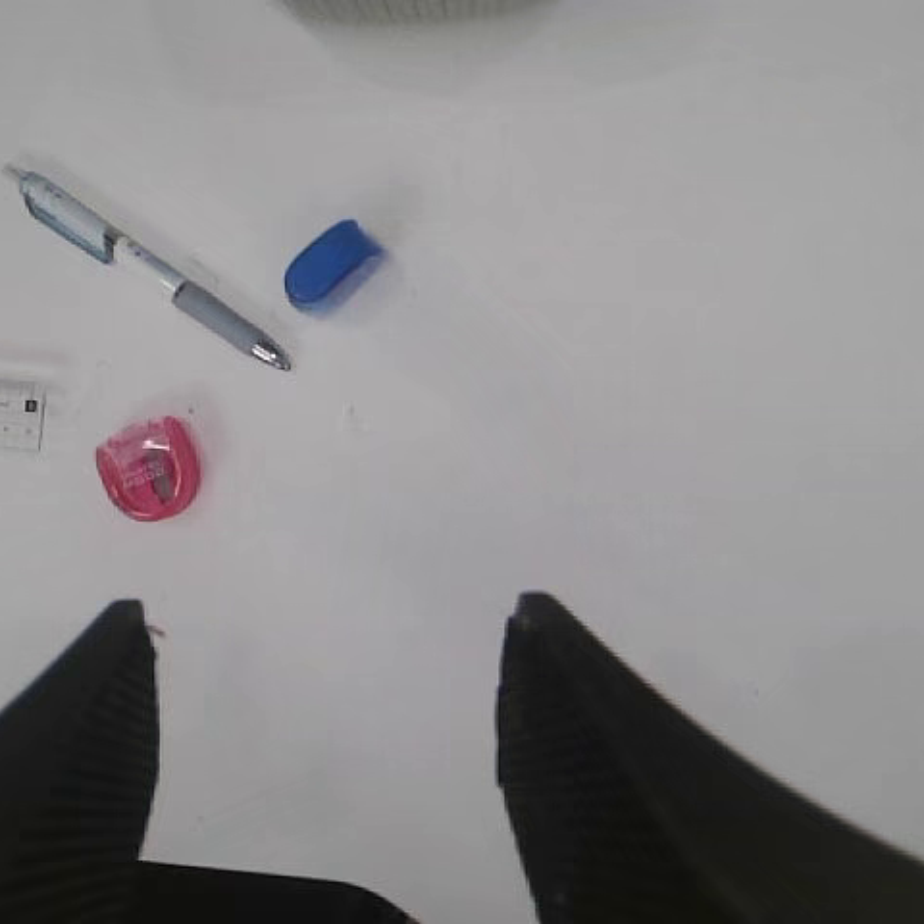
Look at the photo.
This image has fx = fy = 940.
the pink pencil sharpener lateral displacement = Left 66 mm
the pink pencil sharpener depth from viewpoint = 383 mm
